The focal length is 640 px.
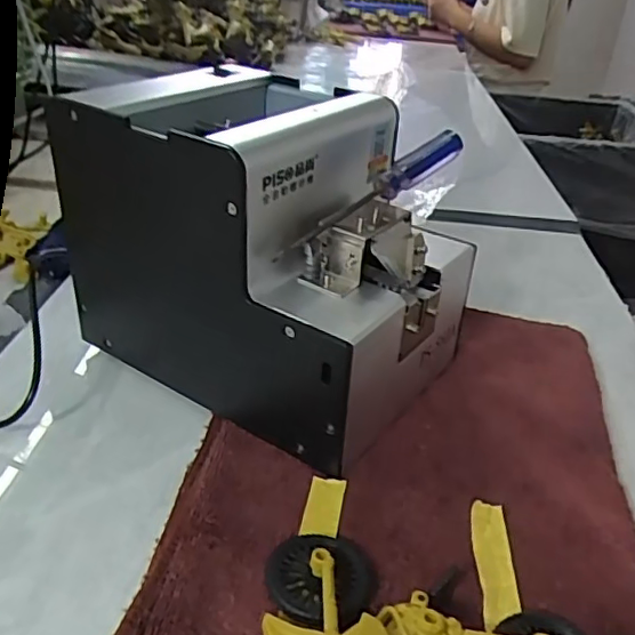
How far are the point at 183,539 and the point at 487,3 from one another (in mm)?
1495

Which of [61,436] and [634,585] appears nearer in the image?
[634,585]

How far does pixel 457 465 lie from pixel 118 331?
0.651 ft

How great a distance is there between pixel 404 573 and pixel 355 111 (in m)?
0.212

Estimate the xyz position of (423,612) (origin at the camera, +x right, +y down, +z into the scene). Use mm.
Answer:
(37, 103, 225)

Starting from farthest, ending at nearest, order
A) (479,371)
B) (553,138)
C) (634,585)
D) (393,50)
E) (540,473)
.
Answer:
(393,50) > (553,138) > (479,371) > (540,473) > (634,585)

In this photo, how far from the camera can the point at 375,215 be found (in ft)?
1.002

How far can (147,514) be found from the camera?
0.931ft

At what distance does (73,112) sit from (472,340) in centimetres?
25.4

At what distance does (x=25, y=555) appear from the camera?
0.263m

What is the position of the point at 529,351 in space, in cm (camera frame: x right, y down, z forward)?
(12.8, 2.0, 38.8)

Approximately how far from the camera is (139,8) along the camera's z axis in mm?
1012

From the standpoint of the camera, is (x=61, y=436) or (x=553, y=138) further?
(x=553, y=138)

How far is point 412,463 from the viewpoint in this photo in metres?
0.306

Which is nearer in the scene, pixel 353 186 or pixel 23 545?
pixel 23 545

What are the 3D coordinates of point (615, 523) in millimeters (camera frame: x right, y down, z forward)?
(129, 89, 279)

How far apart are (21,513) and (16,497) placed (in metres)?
0.010

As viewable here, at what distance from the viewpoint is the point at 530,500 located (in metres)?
0.290

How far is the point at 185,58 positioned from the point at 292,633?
2.983ft

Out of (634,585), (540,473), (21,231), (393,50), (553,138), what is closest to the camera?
(634,585)

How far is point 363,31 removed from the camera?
1.440 metres

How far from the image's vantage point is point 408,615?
0.226 meters

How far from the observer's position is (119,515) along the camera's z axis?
11.12 inches
